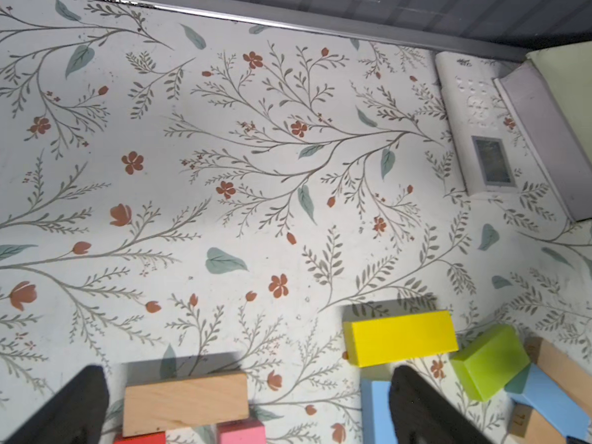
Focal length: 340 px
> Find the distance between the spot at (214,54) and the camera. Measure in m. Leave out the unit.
0.289
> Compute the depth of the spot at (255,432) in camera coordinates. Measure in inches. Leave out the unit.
8.6
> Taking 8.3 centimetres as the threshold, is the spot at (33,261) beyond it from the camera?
yes
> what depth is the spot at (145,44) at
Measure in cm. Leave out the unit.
26.6
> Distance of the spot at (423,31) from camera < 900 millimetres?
yes
